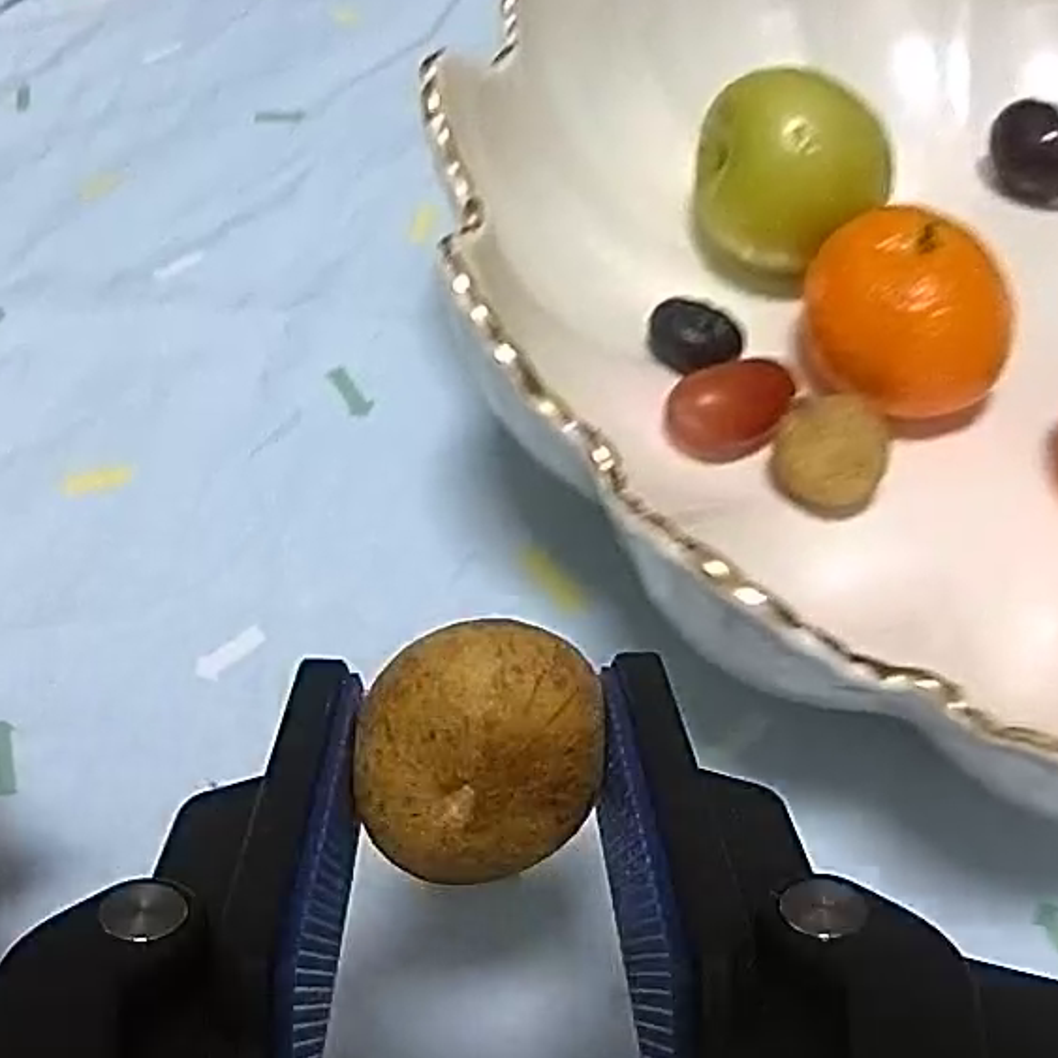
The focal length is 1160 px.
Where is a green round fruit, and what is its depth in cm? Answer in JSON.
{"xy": [797, 156], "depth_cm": 24.7}
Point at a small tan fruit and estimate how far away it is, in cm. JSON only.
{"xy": [483, 724], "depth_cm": 10.4}
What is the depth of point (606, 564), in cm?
22.8
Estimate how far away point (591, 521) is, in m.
0.235
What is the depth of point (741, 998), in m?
0.072
